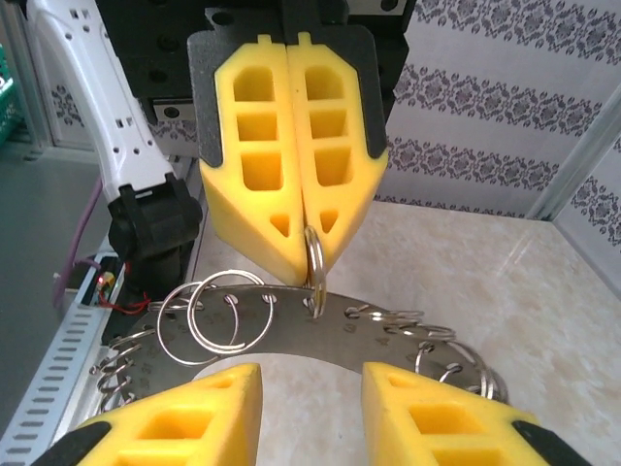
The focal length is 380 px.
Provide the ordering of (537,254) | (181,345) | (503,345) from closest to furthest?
(181,345), (503,345), (537,254)

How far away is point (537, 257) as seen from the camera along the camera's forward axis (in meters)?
0.697

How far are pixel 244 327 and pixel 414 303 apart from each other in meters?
0.463

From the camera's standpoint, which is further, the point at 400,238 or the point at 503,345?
the point at 400,238

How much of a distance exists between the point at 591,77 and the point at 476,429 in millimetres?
839

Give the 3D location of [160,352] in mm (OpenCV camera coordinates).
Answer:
(-52, 40, 131)

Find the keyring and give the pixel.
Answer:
(315, 267)

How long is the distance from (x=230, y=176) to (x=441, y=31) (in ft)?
2.123

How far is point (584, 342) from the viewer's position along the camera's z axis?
0.555 metres

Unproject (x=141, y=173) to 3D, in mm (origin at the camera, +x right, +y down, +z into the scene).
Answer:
(-171, -64, 384)

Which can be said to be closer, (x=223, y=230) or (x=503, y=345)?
(x=223, y=230)

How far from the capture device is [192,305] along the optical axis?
120 millimetres

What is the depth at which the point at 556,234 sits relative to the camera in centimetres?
77.5

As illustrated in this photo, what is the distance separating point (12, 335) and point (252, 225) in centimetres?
43.9

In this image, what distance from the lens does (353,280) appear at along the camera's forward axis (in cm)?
56.0

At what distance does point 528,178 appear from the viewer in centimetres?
81.3

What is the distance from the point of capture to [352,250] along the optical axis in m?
0.610

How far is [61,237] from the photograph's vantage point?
51.1cm
